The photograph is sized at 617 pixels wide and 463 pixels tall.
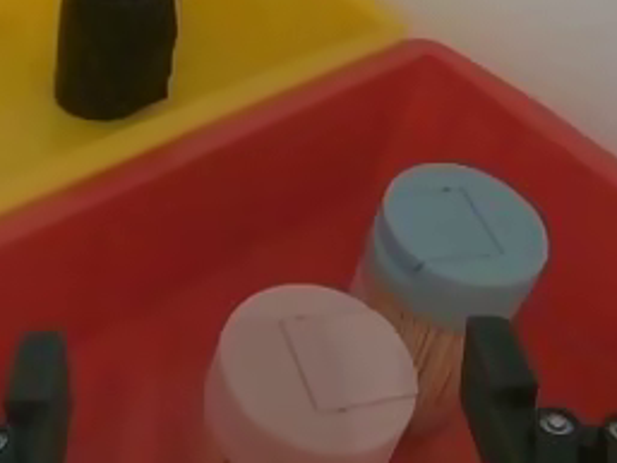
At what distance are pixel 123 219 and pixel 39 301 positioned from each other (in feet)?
0.115

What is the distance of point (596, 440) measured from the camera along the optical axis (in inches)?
5.95

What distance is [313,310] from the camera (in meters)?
0.247

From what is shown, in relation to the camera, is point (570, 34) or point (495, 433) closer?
point (495, 433)

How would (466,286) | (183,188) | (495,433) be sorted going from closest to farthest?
(495,433) → (466,286) → (183,188)

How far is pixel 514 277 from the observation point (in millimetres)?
273

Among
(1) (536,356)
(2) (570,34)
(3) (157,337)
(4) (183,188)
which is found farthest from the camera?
(2) (570,34)

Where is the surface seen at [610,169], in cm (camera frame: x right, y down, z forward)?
(10.5, -2.2, 34.2)

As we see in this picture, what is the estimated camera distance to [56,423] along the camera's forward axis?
154 mm

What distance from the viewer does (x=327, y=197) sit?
38.0 cm

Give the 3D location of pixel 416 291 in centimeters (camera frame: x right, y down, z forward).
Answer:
(3.0, 1.6, 27.5)

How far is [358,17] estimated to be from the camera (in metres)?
0.382

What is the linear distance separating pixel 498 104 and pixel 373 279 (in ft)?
0.344

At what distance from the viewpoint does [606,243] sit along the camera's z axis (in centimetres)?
34.6

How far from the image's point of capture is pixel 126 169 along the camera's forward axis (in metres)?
0.285

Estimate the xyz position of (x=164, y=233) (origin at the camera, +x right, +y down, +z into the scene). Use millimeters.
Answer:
(-47, 1, 310)

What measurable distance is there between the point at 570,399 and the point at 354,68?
0.462 feet

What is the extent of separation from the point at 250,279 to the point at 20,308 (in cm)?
10.1

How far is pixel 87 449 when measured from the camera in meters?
0.293

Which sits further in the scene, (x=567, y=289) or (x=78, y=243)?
(x=567, y=289)

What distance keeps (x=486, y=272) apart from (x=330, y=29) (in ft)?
0.519

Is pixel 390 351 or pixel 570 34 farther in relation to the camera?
pixel 570 34

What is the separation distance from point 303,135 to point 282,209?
1.39 inches
